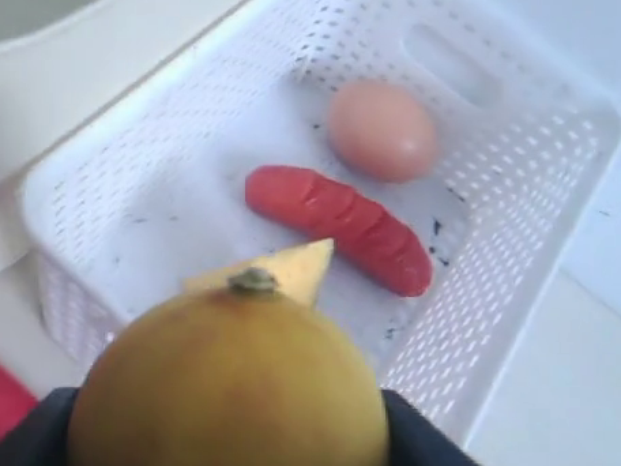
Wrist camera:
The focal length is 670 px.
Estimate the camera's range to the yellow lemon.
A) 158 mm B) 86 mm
B
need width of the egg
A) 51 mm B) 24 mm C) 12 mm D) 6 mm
A
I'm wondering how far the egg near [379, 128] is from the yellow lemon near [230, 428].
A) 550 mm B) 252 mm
B
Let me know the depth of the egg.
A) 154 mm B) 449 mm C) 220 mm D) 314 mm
D
